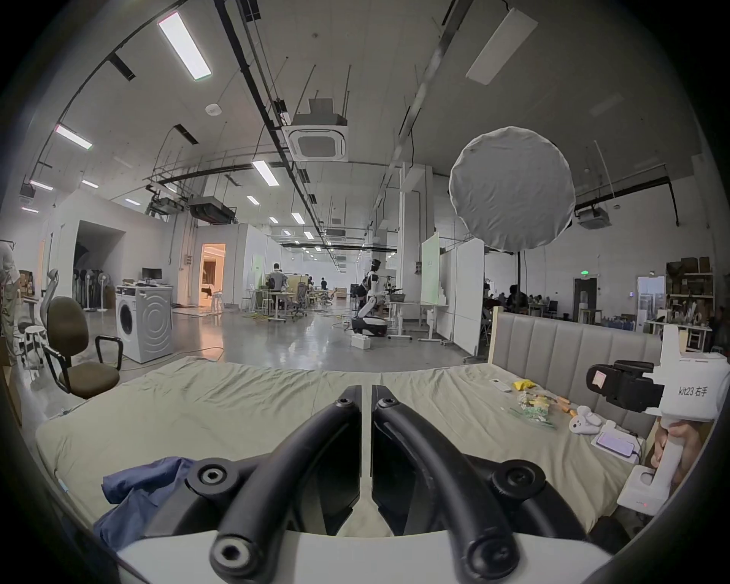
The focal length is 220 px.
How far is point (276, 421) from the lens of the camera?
23.80 inches

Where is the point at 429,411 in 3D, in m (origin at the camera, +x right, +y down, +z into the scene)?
(0.249, 0.462, 0.739)

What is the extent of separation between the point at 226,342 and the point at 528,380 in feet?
12.534

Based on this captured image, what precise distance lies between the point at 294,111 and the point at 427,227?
5055 millimetres

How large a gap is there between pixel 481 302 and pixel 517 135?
228.6 centimetres

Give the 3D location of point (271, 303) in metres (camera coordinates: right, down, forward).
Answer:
(-2.766, 0.302, 5.991)

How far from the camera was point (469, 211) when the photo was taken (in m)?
1.274

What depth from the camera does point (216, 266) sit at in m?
6.380

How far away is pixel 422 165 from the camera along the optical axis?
6140 mm

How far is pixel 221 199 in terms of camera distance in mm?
6119

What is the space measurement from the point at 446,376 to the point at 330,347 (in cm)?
259.5

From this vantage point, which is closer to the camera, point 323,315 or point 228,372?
point 228,372

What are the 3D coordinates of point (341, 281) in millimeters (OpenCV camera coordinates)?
(-828, -419, 7646)

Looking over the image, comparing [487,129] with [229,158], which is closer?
[487,129]

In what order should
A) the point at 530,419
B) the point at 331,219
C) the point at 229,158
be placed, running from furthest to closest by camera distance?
the point at 331,219 > the point at 229,158 > the point at 530,419

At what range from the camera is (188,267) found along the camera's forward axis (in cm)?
578.4

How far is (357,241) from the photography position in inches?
324.21

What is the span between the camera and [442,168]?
6.121m

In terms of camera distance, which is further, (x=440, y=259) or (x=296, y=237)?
(x=296, y=237)

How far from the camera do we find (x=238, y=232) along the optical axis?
6.452 meters

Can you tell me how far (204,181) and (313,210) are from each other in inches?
175.13

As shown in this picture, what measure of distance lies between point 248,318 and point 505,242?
588.5 cm

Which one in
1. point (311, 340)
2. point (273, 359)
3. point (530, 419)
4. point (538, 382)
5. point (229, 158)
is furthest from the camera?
point (229, 158)
